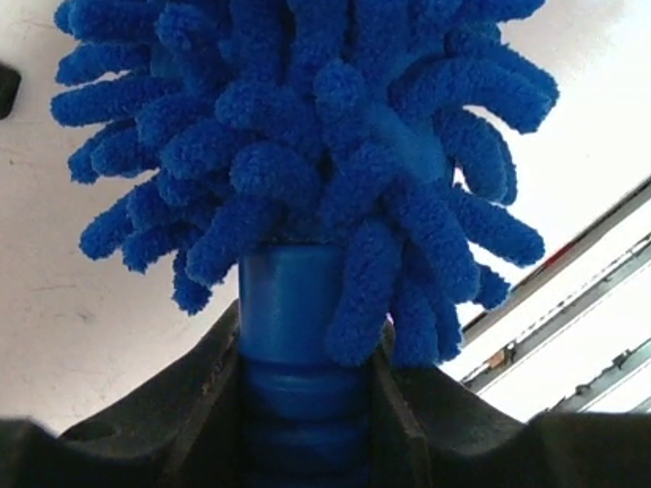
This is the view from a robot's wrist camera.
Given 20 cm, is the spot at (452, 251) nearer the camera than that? Yes
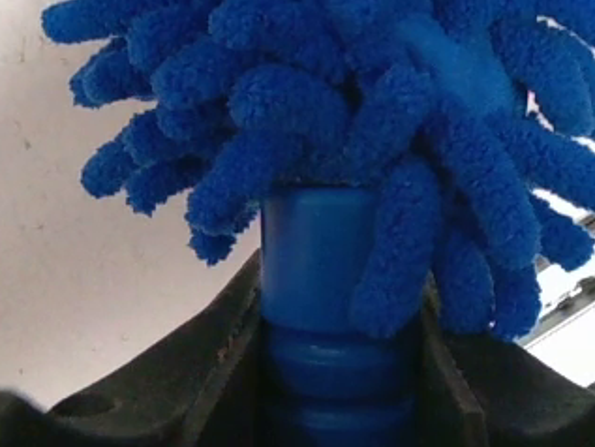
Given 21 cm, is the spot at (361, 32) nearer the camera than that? Yes
